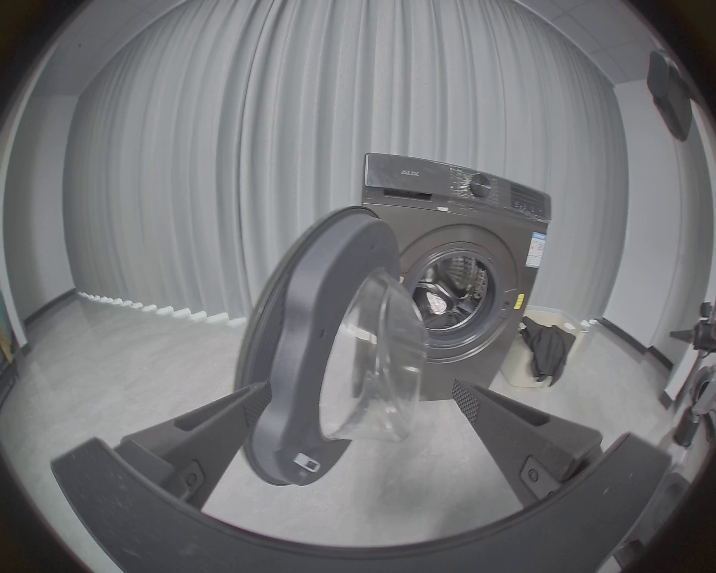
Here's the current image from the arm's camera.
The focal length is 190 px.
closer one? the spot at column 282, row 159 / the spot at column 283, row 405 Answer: the spot at column 283, row 405
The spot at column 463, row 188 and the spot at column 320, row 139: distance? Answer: approx. 76.7 cm
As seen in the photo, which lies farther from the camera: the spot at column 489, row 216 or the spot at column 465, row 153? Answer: the spot at column 465, row 153
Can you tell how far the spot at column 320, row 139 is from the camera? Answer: approx. 81.7 cm
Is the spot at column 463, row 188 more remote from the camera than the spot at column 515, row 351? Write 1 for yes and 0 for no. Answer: 0
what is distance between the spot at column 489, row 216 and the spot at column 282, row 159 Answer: approx. 95.9 cm
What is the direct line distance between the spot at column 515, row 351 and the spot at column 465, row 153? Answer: approx. 103.4 cm
